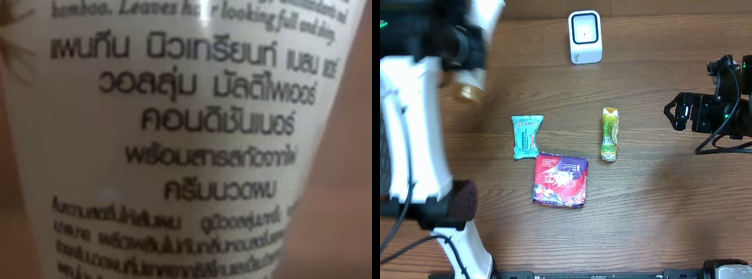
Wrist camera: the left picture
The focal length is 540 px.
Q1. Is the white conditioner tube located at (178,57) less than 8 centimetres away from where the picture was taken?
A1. yes

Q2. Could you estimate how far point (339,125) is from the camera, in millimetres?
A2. 439 millimetres

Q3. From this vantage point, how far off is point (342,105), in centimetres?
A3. 43.9 centimetres

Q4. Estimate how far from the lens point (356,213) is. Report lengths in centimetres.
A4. 44.4 centimetres

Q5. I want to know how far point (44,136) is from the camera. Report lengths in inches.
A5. 2.7 inches

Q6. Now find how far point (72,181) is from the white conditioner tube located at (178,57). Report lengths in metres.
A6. 0.021 metres

